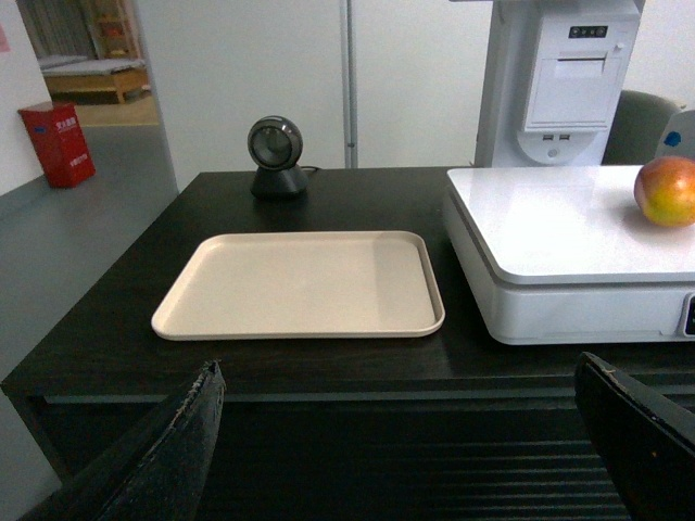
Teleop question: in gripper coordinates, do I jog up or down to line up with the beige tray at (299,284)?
Down.
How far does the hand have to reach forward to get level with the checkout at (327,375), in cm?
About 22 cm.
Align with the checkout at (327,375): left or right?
Left.
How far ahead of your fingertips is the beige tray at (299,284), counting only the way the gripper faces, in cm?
About 36 cm.
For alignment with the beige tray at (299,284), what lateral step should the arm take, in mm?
Left 76 mm.
